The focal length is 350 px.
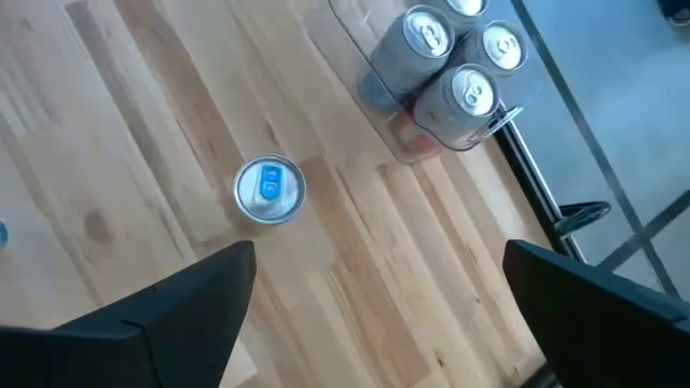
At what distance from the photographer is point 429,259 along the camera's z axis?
43.1 centimetres

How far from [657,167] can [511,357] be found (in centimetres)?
201.5

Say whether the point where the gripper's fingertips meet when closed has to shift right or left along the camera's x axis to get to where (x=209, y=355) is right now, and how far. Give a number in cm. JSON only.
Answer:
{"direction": "left", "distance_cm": 4.3}

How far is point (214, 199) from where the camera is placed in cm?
36.6

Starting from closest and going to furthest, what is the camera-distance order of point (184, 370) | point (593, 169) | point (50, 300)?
point (184, 370)
point (50, 300)
point (593, 169)

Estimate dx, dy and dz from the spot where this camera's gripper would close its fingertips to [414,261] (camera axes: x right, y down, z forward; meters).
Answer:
(0.065, 0.062, 0.315)

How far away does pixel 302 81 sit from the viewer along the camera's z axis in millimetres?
417

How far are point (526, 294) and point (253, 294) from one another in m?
0.317

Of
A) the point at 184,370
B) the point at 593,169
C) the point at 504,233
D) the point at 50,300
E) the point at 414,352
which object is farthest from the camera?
the point at 593,169

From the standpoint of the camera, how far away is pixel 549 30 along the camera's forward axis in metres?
1.759

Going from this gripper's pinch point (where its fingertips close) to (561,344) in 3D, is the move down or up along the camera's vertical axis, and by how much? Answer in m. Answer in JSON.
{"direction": "down", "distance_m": 0.017}

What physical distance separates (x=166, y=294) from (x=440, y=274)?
0.399m

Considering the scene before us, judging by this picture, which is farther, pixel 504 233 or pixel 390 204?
pixel 504 233

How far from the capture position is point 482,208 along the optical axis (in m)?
0.465

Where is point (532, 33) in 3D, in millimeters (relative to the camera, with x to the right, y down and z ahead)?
(892, -798, 1720)

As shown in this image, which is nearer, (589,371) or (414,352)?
(589,371)

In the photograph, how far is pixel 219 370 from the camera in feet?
0.276

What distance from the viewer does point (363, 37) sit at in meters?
0.452

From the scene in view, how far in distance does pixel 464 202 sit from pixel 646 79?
218.3 centimetres

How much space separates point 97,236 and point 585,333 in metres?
0.388

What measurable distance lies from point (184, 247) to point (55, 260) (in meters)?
0.109

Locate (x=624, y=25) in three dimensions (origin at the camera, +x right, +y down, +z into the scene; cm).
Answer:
(152.7, -95.0, 194.0)

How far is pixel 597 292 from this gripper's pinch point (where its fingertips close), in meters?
0.055

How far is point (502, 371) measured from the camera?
0.437 meters

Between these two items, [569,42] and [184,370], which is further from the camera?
[569,42]

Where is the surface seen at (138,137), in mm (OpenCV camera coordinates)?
(-217, -59, 354)

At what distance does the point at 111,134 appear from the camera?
0.347 m
